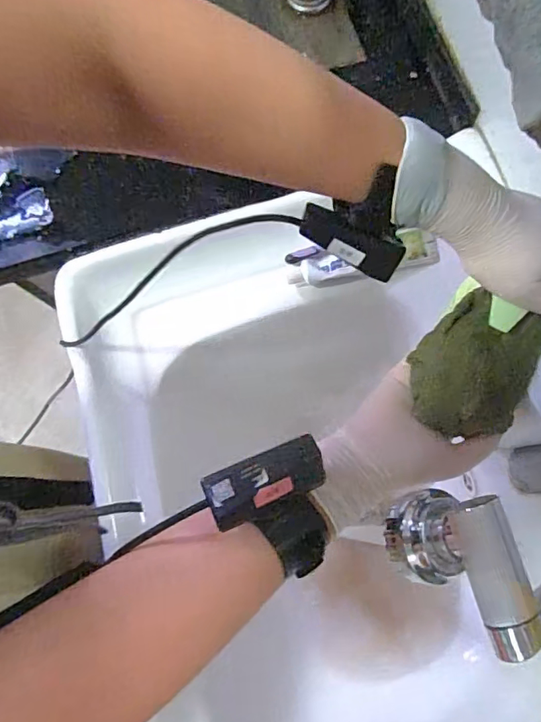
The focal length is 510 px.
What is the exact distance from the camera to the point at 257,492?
0.294 metres

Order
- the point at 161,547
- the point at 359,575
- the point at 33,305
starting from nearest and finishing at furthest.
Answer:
1. the point at 161,547
2. the point at 359,575
3. the point at 33,305

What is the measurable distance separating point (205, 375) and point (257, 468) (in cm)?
28.1

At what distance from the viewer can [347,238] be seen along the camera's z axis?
31.7 cm

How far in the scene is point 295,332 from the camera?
561 mm

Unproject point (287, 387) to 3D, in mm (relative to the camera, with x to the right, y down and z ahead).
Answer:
(23, 29, 569)

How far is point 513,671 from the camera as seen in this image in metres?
0.484

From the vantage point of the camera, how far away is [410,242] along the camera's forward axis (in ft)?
1.786

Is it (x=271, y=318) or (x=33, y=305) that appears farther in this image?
(x=33, y=305)

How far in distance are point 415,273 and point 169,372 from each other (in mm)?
291

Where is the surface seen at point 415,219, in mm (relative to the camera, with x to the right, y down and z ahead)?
(86, -83, 284)

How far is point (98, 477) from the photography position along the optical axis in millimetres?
554

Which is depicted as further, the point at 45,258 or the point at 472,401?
the point at 45,258

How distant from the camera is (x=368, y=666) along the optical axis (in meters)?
0.554

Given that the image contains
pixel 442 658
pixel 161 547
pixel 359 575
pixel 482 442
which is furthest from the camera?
pixel 359 575

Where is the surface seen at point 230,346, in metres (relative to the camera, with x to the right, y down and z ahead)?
(-0.039, -0.017, 0.568)

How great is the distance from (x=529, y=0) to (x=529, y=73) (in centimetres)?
3.1

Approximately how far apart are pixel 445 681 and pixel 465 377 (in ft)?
1.227

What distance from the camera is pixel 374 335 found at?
54.3cm

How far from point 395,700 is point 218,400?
0.363m

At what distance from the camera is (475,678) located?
0.498m

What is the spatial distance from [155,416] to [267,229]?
0.234 metres

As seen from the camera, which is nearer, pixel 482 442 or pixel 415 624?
pixel 482 442
